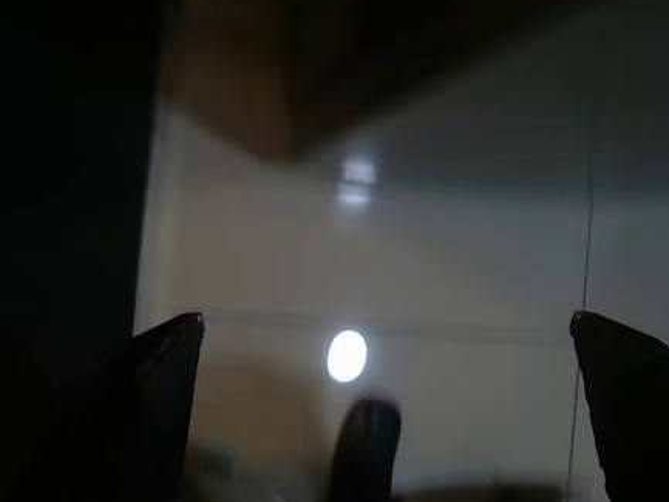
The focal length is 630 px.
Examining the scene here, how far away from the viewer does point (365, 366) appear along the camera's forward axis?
69.8 cm

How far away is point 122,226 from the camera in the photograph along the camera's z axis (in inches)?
24.86

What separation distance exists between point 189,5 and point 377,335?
1.345 ft

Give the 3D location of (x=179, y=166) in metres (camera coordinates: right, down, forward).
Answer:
(-0.159, -0.087, 0.657)

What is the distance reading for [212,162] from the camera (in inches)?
26.33

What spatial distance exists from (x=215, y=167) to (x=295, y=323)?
18.6cm

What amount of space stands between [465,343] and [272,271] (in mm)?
250

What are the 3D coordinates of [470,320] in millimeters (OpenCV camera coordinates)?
(164, 84, 753)

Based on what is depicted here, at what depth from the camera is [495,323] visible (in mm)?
766

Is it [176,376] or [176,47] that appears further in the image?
[176,47]

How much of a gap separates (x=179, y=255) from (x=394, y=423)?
29.9 centimetres

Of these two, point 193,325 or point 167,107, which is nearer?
point 193,325

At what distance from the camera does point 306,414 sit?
679mm

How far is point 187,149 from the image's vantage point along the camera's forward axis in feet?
2.168

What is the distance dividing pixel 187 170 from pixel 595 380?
0.597 meters

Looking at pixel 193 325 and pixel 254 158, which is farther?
pixel 254 158

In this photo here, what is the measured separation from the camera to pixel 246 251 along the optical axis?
2.205ft

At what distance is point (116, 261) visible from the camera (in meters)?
0.627

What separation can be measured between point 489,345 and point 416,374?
106 mm

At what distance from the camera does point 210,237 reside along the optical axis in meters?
0.663

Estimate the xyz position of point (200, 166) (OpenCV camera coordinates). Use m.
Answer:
(-0.139, -0.088, 0.664)
